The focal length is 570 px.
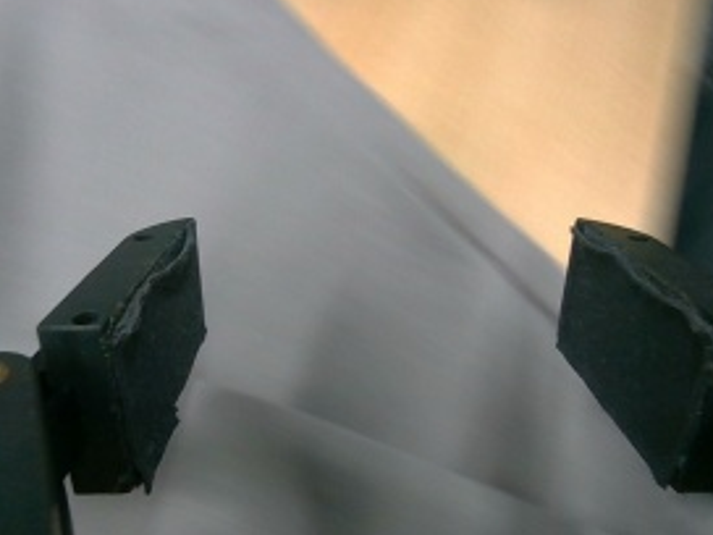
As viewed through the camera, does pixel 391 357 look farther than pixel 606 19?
No

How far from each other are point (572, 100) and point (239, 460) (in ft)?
0.418

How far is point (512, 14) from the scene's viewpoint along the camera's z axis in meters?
0.174

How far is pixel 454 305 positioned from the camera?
5.28 inches

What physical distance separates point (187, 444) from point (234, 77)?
10.6 cm

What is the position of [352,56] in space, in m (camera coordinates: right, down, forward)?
(-0.001, -0.063, 0.169)

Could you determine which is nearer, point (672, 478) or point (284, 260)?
point (672, 478)

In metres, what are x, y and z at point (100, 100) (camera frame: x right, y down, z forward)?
(-0.076, -0.050, 0.167)

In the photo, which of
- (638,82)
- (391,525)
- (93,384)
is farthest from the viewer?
(638,82)

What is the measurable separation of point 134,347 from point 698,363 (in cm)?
7.2

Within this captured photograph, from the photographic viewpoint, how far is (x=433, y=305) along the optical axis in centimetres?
13.4

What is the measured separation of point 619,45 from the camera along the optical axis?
0.167m

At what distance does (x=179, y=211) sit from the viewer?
14.8 centimetres

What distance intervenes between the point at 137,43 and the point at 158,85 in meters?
0.021

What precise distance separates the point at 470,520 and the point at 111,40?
17.2 cm

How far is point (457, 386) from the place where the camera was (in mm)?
126

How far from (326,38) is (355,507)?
0.435ft

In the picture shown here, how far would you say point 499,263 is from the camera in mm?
138

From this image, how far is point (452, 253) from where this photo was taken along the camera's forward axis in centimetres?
14.0

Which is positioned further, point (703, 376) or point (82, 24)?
point (82, 24)

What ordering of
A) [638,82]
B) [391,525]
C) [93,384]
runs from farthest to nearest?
[638,82]
[391,525]
[93,384]

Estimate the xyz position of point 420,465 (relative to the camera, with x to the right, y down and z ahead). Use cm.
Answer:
(1.3, 4.2, 11.9)

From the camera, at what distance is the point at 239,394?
0.127 metres
